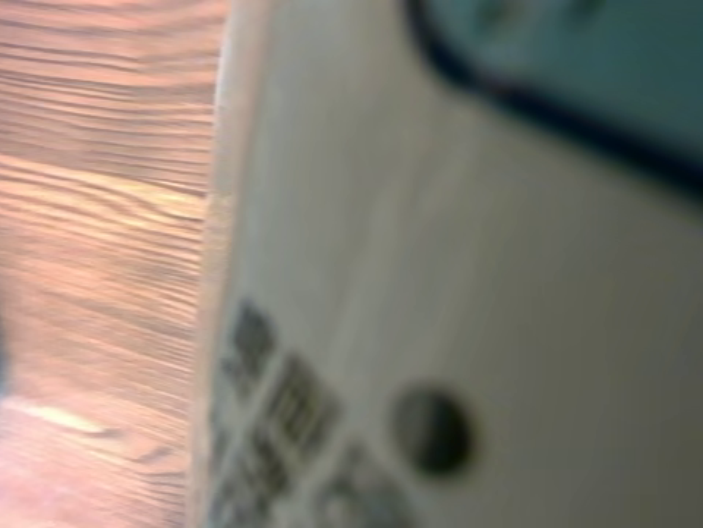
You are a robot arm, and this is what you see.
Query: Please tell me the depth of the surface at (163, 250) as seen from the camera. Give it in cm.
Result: 22.2
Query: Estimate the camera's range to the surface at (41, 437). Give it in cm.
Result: 30.8
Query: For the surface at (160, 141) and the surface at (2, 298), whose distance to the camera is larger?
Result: surface at (2, 298)
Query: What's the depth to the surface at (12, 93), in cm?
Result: 20.9
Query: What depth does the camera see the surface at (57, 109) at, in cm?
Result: 20.6
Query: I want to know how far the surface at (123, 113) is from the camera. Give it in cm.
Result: 19.9
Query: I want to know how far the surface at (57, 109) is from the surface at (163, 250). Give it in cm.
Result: 7.8
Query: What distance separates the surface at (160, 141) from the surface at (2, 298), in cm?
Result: 15.5
